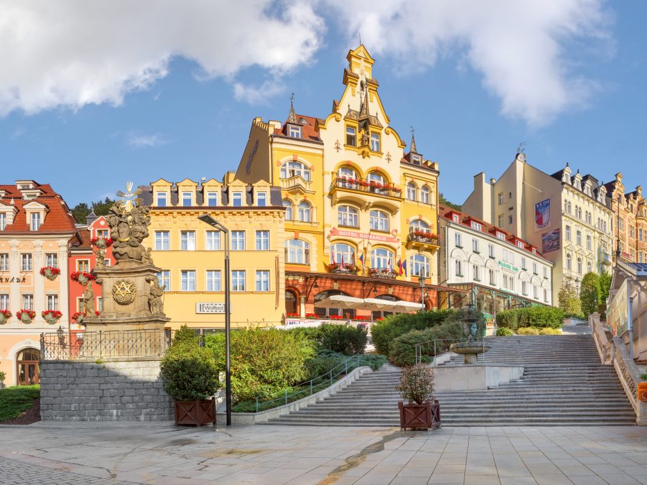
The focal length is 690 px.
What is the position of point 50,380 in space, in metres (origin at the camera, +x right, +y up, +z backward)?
(-10.01, -5.06, -25.40)

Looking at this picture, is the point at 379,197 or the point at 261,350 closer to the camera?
the point at 261,350

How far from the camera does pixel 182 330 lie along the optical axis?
3725 centimetres

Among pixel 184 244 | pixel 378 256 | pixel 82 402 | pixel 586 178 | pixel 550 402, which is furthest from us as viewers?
pixel 586 178

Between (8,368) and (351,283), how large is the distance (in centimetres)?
2393

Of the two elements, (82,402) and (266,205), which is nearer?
(82,402)

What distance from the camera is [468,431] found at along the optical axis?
1796 centimetres

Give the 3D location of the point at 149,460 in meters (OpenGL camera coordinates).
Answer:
(-3.75, -4.70, -14.90)

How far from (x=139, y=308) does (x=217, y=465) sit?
13.6 metres

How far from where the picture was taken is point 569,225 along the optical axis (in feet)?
226

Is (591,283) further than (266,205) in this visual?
Yes

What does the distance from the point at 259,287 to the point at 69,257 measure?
15.5 m

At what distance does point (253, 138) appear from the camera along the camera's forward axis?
54.1 meters

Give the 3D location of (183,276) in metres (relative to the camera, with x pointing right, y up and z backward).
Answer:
(-8.80, -2.16, -43.41)

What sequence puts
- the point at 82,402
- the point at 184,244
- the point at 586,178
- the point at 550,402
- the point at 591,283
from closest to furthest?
the point at 550,402 < the point at 82,402 < the point at 184,244 < the point at 591,283 < the point at 586,178

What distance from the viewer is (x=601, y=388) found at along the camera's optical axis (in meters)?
22.7

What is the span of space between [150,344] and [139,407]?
2334mm

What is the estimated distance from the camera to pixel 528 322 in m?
43.0

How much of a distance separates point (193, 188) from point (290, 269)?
852 centimetres

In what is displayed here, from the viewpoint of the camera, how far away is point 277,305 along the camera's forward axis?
4346cm

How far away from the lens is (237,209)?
4392 centimetres

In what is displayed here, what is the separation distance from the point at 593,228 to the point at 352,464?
221ft

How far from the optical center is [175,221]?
4373cm
